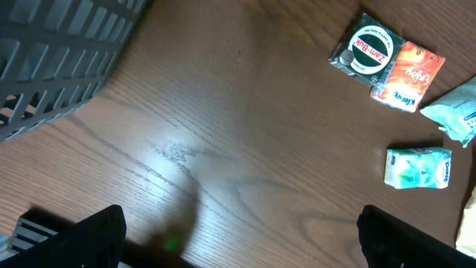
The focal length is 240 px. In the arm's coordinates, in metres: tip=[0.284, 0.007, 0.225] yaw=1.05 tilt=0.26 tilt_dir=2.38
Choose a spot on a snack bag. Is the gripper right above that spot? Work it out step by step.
Snack bag: at (399, 91)
Going straight down, the gripper lands at: (228, 124)
Error right in the image ≈ 0.209 m
Error up in the image ≈ 0.045 m
Image right, in the arm's axes = (cos(yaw), sin(yaw)) = (cos(1.05), sin(1.05)) = (0.498, 0.867)
Image up, in the arm's axes = (-sin(yaw), cos(yaw)) = (-0.867, 0.498)
Move = error right × image right + error up × image up = 0.209 × (0.498, 0.867) + 0.045 × (-0.867, 0.498) = (0.065, 0.204) m
Target = tip + move = (0.284, 0.007) + (0.065, 0.204) = (0.349, 0.211) m
Distance to move = √(0.065² + 0.204²) = 0.214 m
Lined up (within 0.02 m)? 0.214 ≥ 0.02, so no
